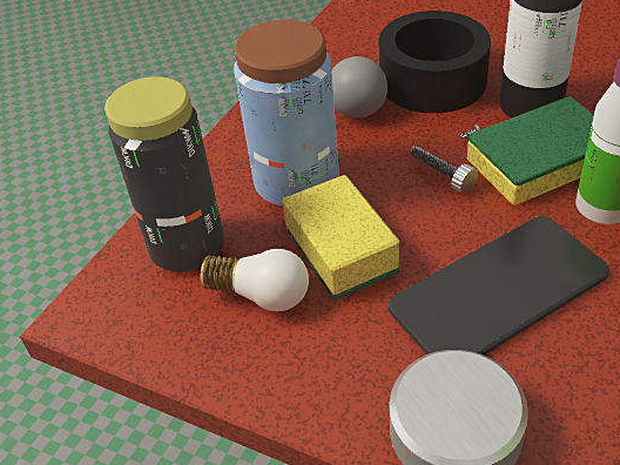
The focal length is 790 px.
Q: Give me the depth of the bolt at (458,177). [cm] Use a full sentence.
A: The bolt at (458,177) has a depth from the camera of 64.7cm.
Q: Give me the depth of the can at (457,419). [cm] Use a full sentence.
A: The can at (457,419) has a depth from the camera of 47.3cm.
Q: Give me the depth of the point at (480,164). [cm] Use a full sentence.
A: The point at (480,164) has a depth from the camera of 67.0cm.
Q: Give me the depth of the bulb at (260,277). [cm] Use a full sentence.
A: The bulb at (260,277) has a depth from the camera of 56.1cm.
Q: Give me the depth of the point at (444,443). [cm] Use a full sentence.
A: The point at (444,443) has a depth from the camera of 46.3cm.
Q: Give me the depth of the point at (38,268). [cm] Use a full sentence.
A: The point at (38,268) has a depth from the camera of 181.8cm.
